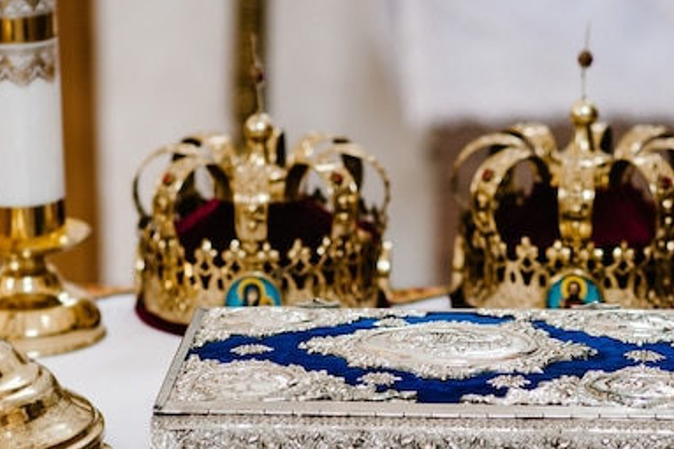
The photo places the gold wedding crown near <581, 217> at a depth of 1.86 m.
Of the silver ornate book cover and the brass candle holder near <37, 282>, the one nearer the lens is the silver ornate book cover.
